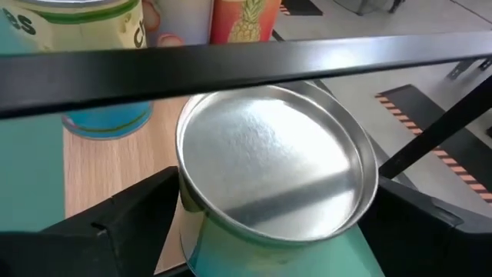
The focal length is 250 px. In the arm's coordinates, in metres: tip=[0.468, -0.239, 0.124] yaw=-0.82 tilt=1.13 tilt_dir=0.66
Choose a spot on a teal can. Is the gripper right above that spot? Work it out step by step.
Teal can: at (274, 173)
Where the gripper would land: (268, 180)
Offset right in the picture ≈ -0.004 m
Offset up in the picture ≈ -0.011 m (measured parallel to the ground, though from here the point appears above the landing spot)
Picture right, in the arm's axes = (cos(yaw), sin(yaw)) = (cos(-0.82), sin(-0.82)) = (0.682, -0.731)
Picture up, in the arm's axes = (-sin(yaw), cos(yaw)) = (0.731, 0.682)
Move = offset right · picture right + offset up · picture up = -0.004 · (0.682, -0.731) + (-0.011) · (0.731, 0.682) = (-0.011, -0.005) m
New position = tip + move = (0.468, -0.239) + (-0.011, -0.005) = (0.457, -0.244) m
Distance to move = √((-0.011)² + (-0.005)²) = 0.012 m
Lined up (within 0.02 m)? 0.012 < 0.02, so yes
